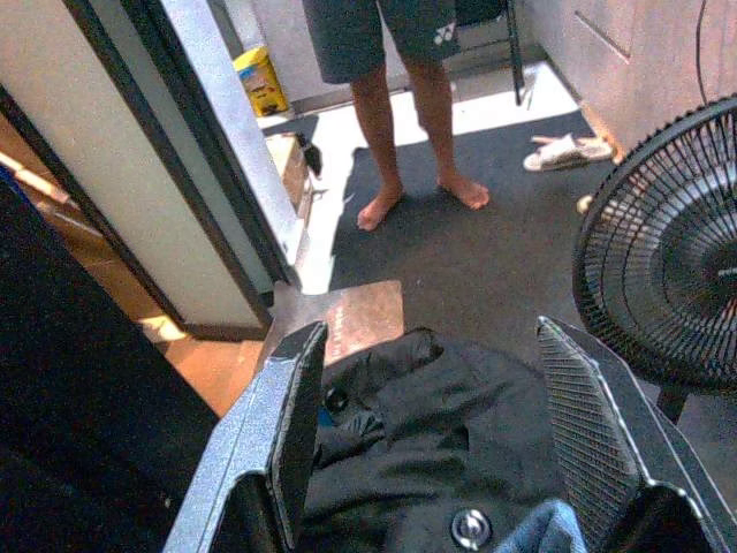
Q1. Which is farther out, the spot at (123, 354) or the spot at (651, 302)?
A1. The spot at (651, 302)

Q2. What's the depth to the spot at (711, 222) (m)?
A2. 0.449 meters

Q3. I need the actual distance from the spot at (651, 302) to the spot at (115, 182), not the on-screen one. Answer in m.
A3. 0.892 meters

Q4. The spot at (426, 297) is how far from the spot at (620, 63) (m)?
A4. 0.743 meters

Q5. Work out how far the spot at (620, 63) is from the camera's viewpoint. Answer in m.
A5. 1.138 meters

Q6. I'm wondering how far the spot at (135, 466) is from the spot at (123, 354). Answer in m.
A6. 0.083 meters

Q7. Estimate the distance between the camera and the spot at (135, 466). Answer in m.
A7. 0.345 meters

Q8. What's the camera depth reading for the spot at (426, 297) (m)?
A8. 1.081 meters

